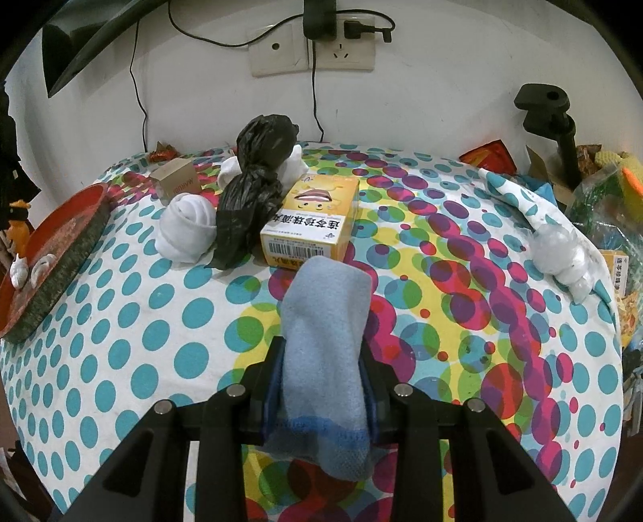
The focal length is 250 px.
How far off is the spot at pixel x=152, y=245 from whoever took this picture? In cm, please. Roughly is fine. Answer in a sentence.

The spot at pixel x=152, y=245 has a depth from the camera of 21 cm.

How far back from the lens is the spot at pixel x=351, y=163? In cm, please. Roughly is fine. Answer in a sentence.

The camera sees the spot at pixel x=351, y=163 at a depth of 28 cm.

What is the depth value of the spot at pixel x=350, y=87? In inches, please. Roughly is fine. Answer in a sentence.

The range from the camera to the spot at pixel x=350, y=87 is 10 in.

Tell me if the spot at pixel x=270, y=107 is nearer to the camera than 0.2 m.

no

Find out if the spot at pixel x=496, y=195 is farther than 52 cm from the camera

no

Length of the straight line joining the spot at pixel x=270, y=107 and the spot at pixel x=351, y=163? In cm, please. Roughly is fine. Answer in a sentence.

The spot at pixel x=270, y=107 and the spot at pixel x=351, y=163 sit about 16 cm from each other.

